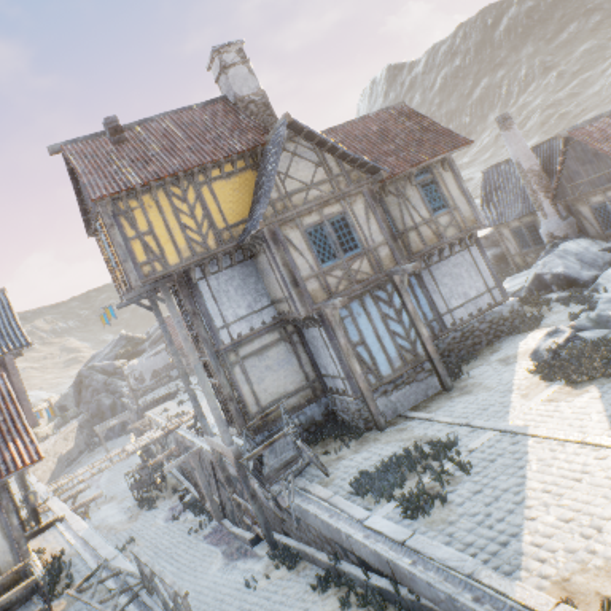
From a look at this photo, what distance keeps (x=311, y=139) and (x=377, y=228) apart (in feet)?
12.1

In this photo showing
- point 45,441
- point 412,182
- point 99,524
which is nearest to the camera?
point 412,182

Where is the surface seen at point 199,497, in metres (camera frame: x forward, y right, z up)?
(24.87, -5.09, -8.73)

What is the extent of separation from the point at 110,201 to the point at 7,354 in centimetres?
917

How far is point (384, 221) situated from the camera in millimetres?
17304

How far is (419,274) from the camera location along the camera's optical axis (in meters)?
19.6

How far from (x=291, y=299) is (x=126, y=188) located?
6345 mm

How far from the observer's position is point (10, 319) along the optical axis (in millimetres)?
20966

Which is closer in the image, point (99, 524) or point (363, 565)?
point (363, 565)

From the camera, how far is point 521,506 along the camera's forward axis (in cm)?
1032

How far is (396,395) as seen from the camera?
17.1 meters

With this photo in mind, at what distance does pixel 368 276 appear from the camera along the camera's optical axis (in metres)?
16.9

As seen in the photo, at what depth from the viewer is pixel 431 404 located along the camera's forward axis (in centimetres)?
1673

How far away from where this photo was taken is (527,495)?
34.6 ft

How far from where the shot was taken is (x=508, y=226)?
29714 mm

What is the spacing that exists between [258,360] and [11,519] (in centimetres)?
872

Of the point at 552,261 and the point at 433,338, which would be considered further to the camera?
the point at 552,261

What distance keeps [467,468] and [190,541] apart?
49.7ft

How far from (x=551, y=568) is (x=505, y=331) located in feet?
41.3

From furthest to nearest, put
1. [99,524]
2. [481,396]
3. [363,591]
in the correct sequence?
[99,524], [481,396], [363,591]

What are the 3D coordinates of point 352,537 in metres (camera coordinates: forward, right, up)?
(11.37, 0.84, -4.56)

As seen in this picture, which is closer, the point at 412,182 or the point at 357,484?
the point at 357,484

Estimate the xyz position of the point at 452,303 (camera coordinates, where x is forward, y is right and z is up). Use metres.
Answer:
(20.04, 5.32, 0.26)
